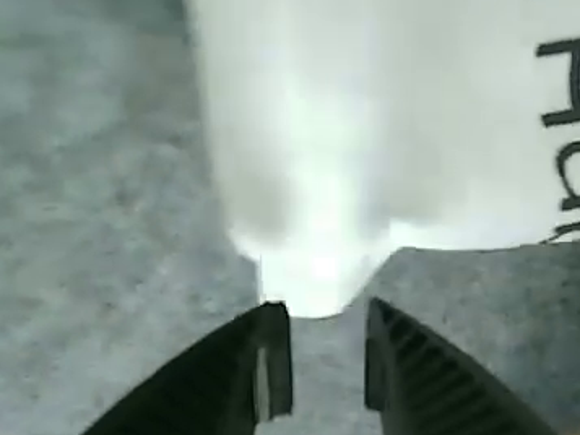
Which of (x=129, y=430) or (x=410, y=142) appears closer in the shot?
(x=129, y=430)

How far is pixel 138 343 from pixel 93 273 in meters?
0.03

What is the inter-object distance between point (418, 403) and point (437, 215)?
53 mm

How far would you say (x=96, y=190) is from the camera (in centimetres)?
16.1

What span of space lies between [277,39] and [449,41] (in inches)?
1.29

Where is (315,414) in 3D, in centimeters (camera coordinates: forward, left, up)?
(20.8, -0.7, -5.6)

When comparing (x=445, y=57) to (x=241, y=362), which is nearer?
(x=241, y=362)

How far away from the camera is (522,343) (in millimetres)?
203

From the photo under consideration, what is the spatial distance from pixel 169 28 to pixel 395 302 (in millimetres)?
90

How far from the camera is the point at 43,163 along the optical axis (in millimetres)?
156

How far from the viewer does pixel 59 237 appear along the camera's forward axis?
0.551 feet

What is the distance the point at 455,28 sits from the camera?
5.38 inches

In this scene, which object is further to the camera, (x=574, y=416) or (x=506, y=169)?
(x=574, y=416)

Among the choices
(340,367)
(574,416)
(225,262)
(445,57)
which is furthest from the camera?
(574,416)

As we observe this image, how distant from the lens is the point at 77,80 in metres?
0.15

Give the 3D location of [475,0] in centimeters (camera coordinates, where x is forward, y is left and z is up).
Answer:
(13.5, -3.5, 4.1)

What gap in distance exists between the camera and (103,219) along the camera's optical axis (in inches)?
6.53

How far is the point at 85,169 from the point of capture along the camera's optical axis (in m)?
0.16

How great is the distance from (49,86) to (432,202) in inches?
3.12

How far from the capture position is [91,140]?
154 mm

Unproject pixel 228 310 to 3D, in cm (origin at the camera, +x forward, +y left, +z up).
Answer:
(18.5, 1.5, -2.3)

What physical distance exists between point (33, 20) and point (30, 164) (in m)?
0.03

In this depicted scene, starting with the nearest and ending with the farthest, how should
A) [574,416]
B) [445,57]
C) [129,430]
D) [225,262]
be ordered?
[129,430]
[445,57]
[225,262]
[574,416]
